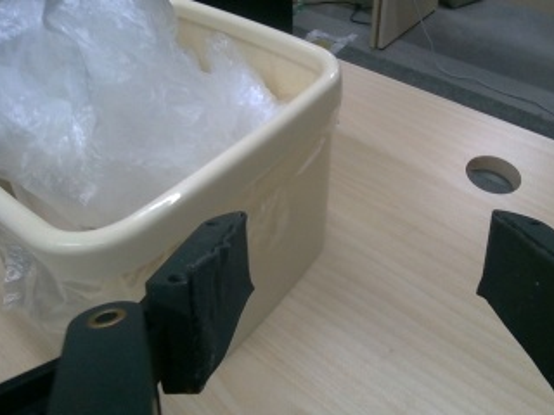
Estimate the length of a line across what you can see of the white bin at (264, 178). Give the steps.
Real span ≈ 18.8 cm
Edges: (26, 309), (338, 70)
Span in the image = √((338 − 26)² + (309 − 70)²) = 393 px
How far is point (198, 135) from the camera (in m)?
0.17
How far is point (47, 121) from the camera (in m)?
0.15
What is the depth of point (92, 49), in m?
0.16
